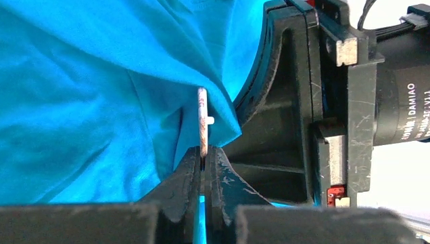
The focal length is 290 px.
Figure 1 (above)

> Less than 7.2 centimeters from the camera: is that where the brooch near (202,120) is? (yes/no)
no
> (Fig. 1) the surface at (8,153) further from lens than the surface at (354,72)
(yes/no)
yes
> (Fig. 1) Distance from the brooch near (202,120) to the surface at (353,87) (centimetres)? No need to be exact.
6
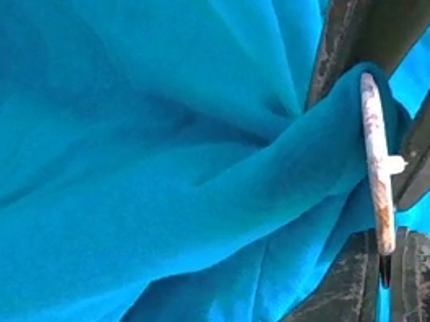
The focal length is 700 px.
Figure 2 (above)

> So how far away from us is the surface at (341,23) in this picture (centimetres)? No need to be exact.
14
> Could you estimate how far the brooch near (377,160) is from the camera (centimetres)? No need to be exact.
13
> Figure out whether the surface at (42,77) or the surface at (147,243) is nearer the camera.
surface at (147,243)
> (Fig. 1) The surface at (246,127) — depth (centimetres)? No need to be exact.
15
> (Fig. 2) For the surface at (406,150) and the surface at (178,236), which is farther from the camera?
surface at (178,236)
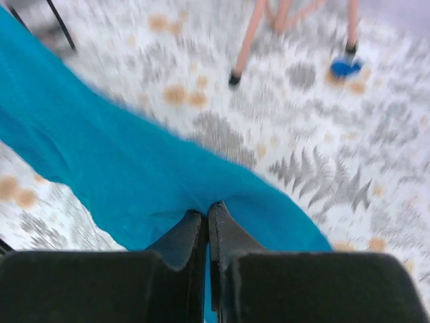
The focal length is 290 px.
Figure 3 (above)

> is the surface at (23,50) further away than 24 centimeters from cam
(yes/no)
no
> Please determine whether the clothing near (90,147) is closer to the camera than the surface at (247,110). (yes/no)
yes
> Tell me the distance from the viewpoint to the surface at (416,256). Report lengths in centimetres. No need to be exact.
40
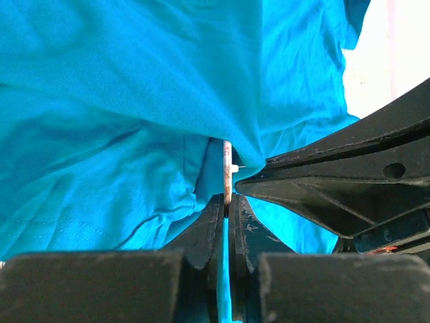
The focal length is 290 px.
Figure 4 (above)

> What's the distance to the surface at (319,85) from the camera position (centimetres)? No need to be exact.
35
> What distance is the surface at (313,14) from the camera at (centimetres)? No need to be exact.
31
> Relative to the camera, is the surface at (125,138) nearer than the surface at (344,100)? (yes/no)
yes
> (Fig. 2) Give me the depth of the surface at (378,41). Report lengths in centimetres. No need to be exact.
15
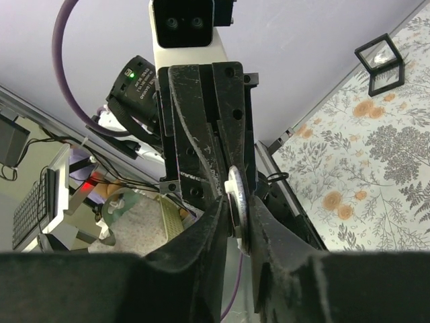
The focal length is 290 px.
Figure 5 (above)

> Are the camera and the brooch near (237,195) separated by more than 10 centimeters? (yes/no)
yes
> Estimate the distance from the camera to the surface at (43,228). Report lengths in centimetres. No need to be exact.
71
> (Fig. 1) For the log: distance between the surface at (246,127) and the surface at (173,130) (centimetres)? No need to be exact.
7
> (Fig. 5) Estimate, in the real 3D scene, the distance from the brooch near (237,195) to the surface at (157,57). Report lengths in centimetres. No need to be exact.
14
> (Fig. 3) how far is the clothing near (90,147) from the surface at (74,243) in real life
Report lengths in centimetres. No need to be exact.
33
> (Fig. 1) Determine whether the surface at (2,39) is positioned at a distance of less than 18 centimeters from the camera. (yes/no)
yes
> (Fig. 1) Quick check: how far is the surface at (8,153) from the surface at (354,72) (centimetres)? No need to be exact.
14
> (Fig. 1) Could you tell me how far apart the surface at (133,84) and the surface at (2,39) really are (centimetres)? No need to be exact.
7
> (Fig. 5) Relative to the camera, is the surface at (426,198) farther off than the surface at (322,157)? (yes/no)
no
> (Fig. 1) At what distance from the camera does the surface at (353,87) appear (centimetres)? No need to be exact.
11
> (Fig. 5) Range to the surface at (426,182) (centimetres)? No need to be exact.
40
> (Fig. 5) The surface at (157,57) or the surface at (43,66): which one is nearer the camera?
surface at (157,57)
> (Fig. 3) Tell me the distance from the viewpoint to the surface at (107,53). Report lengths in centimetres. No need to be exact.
55
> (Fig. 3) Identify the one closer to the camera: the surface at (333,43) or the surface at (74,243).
surface at (74,243)
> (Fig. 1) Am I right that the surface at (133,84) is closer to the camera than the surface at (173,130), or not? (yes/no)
yes
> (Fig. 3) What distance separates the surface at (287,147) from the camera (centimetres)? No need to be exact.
47
